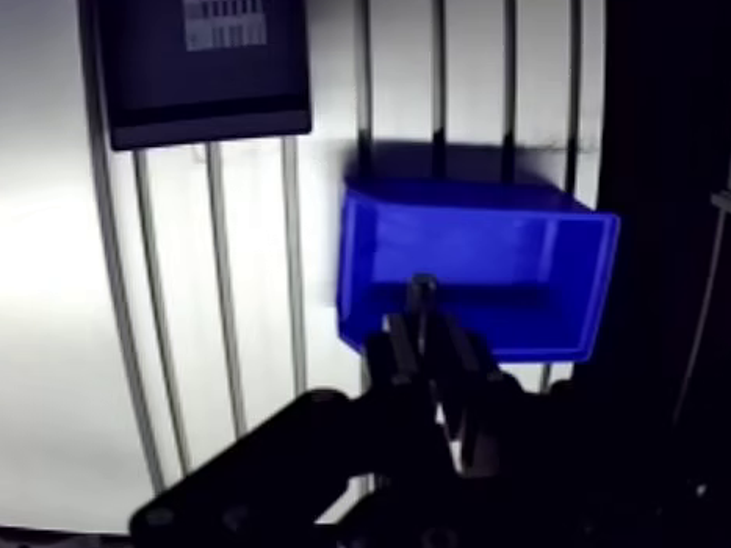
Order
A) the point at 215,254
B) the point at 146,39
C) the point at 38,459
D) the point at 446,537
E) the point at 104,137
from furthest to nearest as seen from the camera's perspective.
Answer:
the point at 38,459 → the point at 215,254 → the point at 104,137 → the point at 146,39 → the point at 446,537

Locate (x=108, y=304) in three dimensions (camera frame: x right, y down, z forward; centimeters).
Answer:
(-18.1, 2.2, 39.8)

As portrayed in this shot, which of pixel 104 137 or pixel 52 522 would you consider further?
pixel 52 522

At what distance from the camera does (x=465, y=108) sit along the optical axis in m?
0.389

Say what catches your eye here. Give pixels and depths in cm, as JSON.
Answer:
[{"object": "tray", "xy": [202, 94], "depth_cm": 35.8}, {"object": "blue bin", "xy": [545, 274], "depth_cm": 44.0}]

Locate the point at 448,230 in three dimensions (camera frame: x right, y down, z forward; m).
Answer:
(0.058, -0.030, 0.419)

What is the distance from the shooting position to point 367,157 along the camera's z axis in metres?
0.402

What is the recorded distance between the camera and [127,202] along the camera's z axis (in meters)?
0.384

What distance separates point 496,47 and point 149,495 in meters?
0.443

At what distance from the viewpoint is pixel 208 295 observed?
417 mm

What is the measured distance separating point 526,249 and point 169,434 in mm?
315

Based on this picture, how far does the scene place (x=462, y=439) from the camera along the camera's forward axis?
0.144 metres

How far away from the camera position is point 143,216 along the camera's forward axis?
0.395m

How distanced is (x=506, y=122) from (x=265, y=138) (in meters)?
0.170

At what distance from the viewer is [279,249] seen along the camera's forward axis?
410mm

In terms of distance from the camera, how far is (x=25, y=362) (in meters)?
0.405

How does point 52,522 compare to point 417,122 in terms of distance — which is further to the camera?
point 52,522

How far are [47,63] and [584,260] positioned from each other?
37.7 centimetres
